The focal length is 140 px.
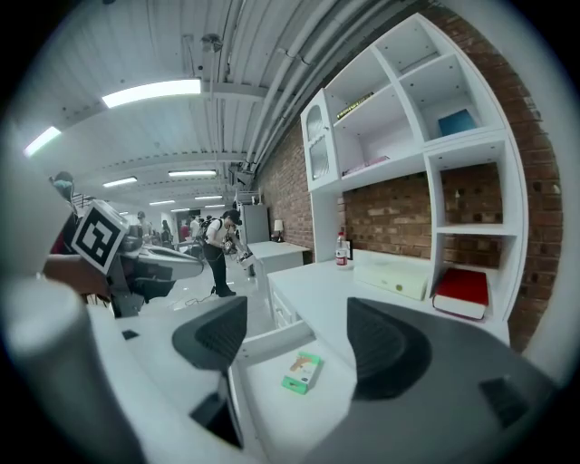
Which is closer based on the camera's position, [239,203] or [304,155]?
[304,155]

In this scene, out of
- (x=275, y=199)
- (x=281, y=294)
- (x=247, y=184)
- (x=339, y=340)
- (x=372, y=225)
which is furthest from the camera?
(x=247, y=184)

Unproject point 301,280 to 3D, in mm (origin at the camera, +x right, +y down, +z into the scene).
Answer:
(45, 264, 690)

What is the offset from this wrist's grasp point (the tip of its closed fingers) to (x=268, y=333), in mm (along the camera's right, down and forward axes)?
(-72, 288, 276)

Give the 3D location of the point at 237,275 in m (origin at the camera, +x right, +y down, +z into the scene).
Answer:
(-1.246, 1.038, 2.887)

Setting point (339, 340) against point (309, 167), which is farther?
point (309, 167)

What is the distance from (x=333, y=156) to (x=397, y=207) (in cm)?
46.9

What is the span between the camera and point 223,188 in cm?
442.1

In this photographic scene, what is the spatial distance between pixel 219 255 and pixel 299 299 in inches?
69.97

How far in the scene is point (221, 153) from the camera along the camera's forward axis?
290.3 cm

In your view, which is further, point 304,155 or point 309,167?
point 304,155

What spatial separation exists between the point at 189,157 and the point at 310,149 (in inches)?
131.68

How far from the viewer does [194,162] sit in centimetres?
276.3

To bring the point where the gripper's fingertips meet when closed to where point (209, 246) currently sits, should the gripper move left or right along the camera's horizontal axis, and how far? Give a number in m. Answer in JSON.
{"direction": "left", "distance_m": 1.188}

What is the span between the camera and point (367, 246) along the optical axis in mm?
892

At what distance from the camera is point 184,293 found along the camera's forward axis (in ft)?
6.745

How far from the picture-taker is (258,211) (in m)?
2.868

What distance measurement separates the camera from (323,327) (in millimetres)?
336

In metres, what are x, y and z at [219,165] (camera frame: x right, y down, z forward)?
(-2.154, -1.915, 3.525)

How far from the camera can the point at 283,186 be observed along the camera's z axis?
7.132 feet

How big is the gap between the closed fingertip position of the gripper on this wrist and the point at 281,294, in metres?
0.544

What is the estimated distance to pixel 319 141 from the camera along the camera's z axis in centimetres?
76.1

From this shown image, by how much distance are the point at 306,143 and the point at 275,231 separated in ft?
5.568

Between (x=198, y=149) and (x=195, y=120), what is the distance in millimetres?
993

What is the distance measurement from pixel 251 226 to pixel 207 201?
278.1 centimetres

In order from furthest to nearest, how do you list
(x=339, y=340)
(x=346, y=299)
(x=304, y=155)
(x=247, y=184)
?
(x=247, y=184) → (x=304, y=155) → (x=346, y=299) → (x=339, y=340)

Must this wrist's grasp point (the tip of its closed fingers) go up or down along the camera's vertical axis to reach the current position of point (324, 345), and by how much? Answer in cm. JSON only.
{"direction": "down", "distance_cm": 33.2}
